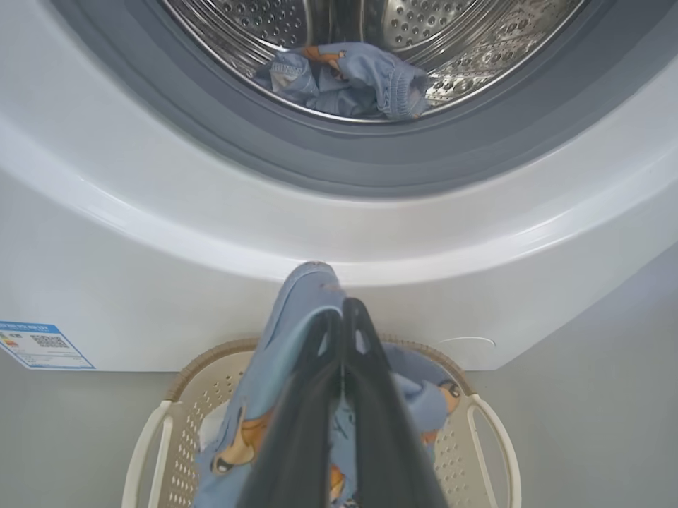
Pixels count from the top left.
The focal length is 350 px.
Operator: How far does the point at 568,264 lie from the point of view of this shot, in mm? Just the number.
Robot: 293
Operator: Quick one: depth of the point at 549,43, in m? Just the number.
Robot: 0.241
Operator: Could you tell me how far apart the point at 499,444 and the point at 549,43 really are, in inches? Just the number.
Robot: 13.1
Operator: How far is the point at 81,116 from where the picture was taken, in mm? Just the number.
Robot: 175
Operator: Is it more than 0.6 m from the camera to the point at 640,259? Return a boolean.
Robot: False
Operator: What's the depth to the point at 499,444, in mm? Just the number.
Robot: 308
